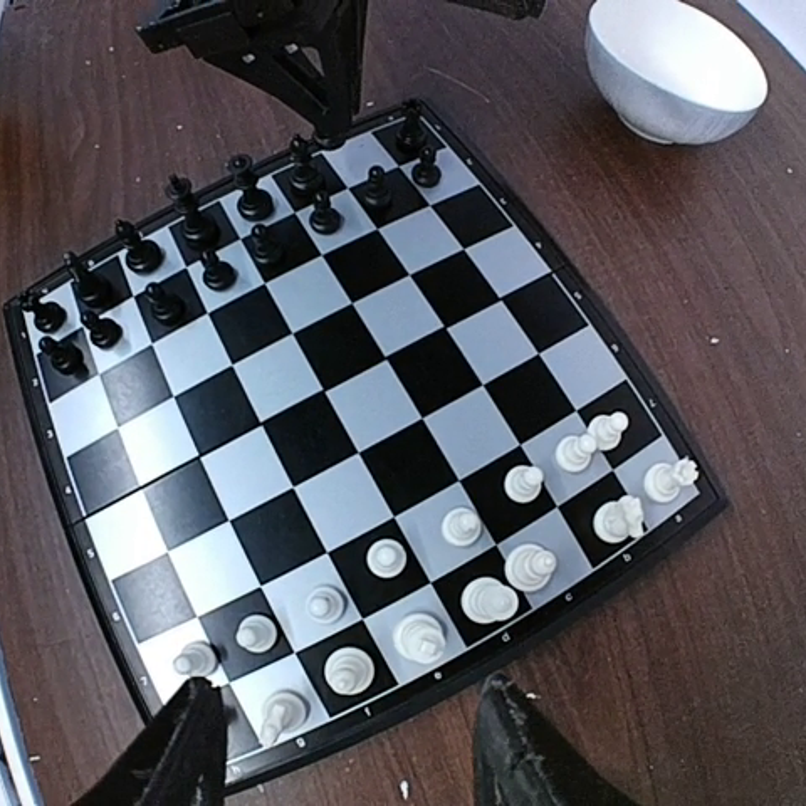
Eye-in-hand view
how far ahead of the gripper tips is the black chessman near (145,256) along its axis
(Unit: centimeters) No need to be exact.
22 centimeters.

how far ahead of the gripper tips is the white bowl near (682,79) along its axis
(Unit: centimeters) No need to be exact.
30 centimeters.

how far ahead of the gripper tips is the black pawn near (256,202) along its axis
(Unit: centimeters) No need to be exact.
24 centimeters.

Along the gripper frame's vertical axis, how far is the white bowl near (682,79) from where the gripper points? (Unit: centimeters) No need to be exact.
Go 17 centimeters up.

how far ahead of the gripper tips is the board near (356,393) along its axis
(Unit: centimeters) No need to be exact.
17 centimeters.

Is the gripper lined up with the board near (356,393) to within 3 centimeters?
Yes

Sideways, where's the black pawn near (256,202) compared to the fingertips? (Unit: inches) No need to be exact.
Close to 2 inches to the left.

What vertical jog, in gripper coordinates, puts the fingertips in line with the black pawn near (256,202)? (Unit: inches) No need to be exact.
It's 3 inches up in the gripper's frame.

